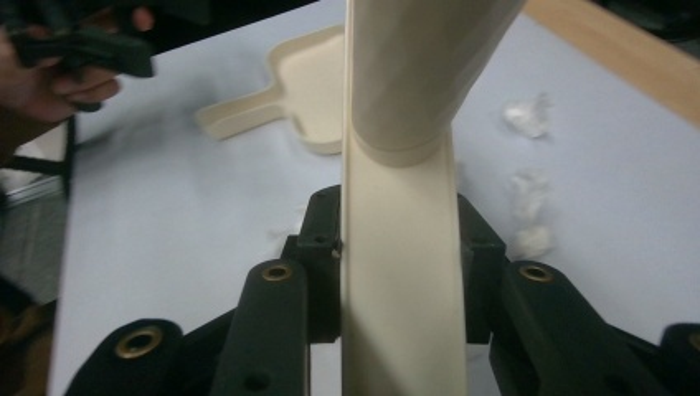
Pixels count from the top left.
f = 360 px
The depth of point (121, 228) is 11.9 in.
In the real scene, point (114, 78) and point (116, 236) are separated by 5.3 in, point to point.
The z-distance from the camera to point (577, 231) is 9.5 in.
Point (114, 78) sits 11.8 in from the camera.
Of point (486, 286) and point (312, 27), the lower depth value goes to point (486, 286).
